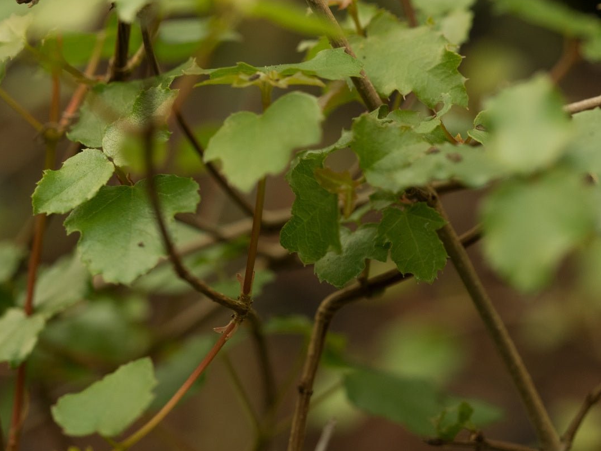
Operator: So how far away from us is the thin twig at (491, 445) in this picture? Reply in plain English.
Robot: 27.6 centimeters or so.
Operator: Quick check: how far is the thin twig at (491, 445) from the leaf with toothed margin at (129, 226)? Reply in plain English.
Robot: Approximately 10.1 centimeters.
